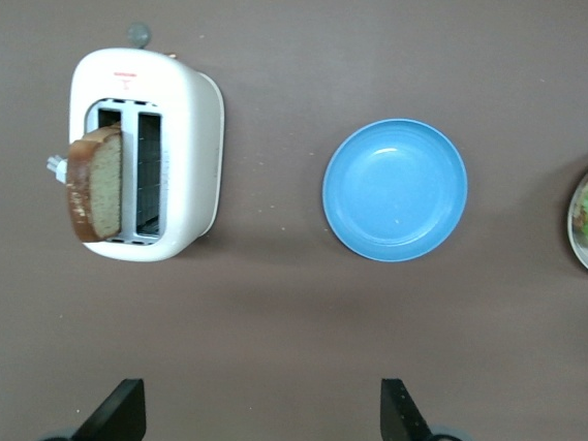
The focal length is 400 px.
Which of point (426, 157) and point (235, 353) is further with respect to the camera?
point (235, 353)

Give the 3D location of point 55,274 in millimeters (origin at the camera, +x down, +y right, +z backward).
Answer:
(84, -371, -611)

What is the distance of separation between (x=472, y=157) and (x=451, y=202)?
0.234 ft

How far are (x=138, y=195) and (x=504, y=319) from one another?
0.56 meters

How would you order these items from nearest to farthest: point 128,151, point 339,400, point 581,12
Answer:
point 128,151
point 581,12
point 339,400

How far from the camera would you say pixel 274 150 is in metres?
0.57

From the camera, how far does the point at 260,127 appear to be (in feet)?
1.86

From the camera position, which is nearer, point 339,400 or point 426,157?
point 426,157

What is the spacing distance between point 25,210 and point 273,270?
1.257ft

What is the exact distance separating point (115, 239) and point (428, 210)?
0.41 meters

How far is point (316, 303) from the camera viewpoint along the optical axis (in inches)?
24.14

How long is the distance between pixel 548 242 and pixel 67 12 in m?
0.75

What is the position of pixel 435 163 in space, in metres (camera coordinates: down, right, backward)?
(-0.079, 0.197, -0.563)

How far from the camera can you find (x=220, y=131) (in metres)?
0.54

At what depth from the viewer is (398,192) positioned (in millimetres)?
574

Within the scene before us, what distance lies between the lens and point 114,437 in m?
0.12

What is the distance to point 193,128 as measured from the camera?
1.386 feet

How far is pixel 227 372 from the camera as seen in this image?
638 millimetres

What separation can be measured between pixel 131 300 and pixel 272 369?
0.813 feet

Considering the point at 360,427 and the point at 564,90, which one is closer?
the point at 564,90

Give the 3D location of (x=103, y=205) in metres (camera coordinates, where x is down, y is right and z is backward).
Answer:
(-0.015, -0.184, -0.386)

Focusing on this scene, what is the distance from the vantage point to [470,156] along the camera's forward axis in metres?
0.57

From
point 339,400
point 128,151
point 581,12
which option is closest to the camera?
point 128,151
